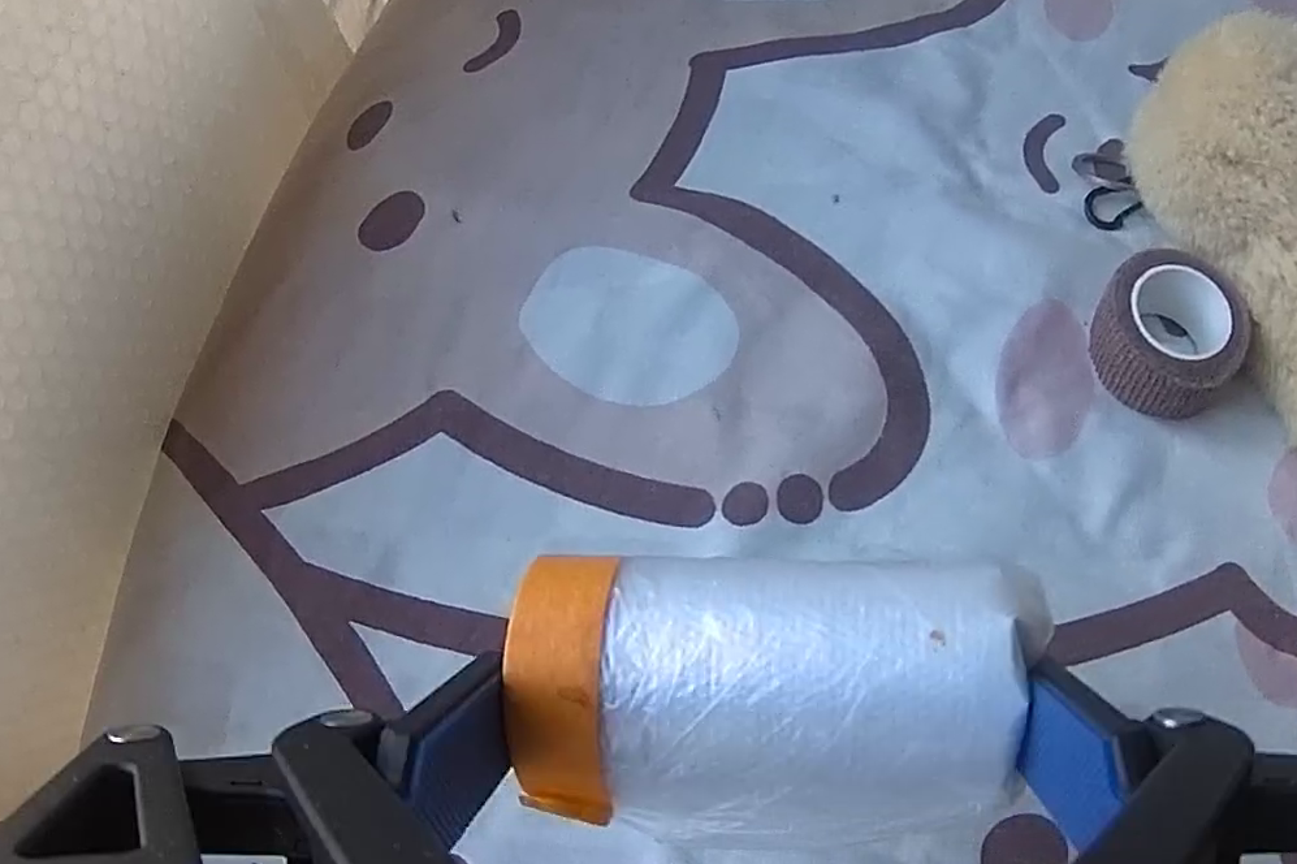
Input: the plastic-wrapped roll located at <726, 702>, width
Output: Roughly 4.2 cm
Input: what length is the plastic-wrapped roll located at <726, 702>
Output: Roughly 7.3 cm
Input: The small brown roll located at <1167, 325> is how far from the plastic-wrapped roll located at <726, 702>?
Output: Roughly 17.4 cm
